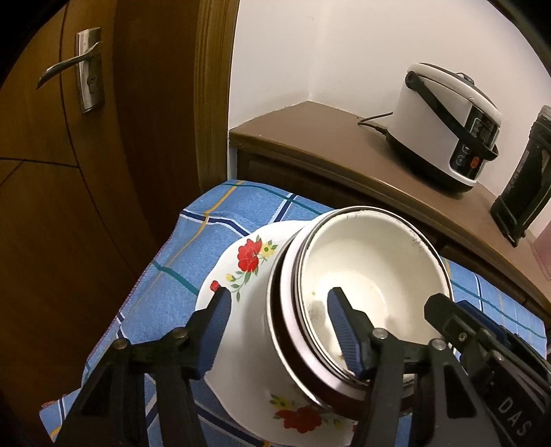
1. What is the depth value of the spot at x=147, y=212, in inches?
16.8in
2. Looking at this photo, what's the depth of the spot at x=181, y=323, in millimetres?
147mm
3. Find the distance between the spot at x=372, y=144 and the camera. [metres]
0.351m
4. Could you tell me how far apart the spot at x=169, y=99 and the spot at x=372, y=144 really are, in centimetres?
35.3cm
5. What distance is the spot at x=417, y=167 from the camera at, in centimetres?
28.7cm
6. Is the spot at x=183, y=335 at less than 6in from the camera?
Yes
